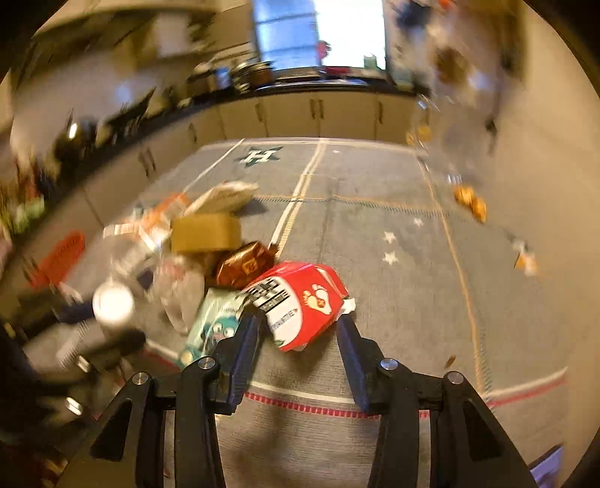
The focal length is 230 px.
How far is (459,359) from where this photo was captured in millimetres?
139

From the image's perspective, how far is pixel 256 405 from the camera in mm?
137

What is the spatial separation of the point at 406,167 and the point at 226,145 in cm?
43.2

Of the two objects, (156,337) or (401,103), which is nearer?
(156,337)

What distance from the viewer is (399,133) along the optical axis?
1172 millimetres

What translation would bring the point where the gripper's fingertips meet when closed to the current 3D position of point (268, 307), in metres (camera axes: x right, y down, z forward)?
(-0.018, -0.006, 0.014)

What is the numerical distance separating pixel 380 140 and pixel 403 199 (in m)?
1.233

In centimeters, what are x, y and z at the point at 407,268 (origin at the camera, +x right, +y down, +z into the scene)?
(11.1, 1.0, 20.9)

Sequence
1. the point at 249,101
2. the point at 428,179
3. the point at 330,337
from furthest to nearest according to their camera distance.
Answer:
the point at 249,101 → the point at 428,179 → the point at 330,337

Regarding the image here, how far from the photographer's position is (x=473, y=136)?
267 mm

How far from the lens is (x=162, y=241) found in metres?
0.219

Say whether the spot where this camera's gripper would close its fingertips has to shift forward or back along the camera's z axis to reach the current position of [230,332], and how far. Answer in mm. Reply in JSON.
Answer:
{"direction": "forward", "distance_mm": 28}

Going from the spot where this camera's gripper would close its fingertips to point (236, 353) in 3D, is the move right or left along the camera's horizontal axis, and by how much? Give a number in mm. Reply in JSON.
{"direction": "left", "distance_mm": 26}

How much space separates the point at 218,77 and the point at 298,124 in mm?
720

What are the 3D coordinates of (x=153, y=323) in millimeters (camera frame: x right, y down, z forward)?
(-139, 63, 187)

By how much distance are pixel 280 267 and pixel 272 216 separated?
0.123 meters

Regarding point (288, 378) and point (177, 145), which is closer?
point (288, 378)

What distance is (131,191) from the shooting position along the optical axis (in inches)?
34.33

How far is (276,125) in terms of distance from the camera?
1.369 meters

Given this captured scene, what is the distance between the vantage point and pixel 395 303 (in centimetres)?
18.5

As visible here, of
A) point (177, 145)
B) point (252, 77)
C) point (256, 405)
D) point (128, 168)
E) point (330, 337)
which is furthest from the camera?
point (252, 77)

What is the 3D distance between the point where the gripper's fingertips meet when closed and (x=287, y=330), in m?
0.011

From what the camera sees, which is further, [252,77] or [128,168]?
[252,77]

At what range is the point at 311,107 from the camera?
1226 millimetres

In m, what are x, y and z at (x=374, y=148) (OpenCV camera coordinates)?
(0.169, -0.238, 0.432)

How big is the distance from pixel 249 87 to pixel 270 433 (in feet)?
6.879

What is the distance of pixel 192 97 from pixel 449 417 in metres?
1.956
